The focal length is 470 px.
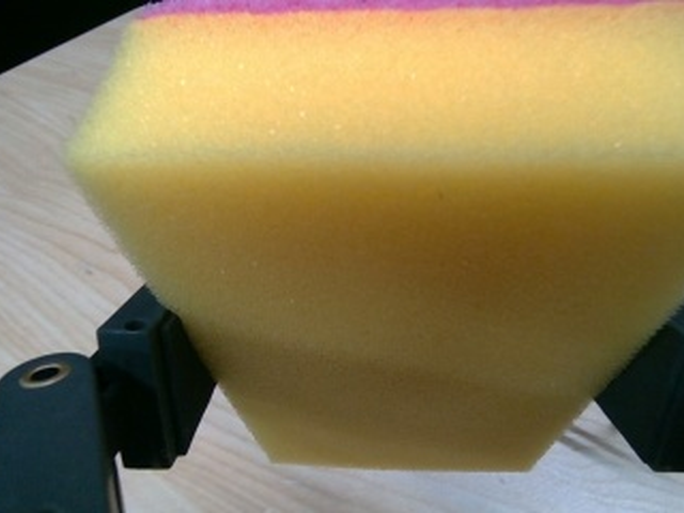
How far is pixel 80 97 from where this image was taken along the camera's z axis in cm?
47.1

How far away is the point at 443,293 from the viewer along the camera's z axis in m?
0.05

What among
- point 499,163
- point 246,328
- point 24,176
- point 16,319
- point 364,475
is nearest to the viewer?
point 499,163

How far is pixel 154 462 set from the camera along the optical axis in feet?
0.23

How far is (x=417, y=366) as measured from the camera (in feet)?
0.21

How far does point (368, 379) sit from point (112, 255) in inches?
11.52

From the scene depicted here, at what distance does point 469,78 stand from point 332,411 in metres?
0.06

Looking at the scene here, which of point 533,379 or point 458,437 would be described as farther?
point 458,437

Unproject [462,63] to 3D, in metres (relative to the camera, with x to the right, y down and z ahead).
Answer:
(0.011, -0.017, 0.040)

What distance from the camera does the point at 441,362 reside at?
0.06m

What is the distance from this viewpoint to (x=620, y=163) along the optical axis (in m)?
0.04

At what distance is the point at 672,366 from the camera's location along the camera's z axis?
0.07 meters

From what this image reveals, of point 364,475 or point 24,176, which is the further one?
point 24,176

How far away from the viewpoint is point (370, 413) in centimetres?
8.1

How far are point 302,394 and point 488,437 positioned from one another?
3.7 centimetres

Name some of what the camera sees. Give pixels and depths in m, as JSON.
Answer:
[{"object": "sponge", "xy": [439, 238], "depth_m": 0.044}]

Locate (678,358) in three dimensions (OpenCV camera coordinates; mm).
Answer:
(48, 14, 64)
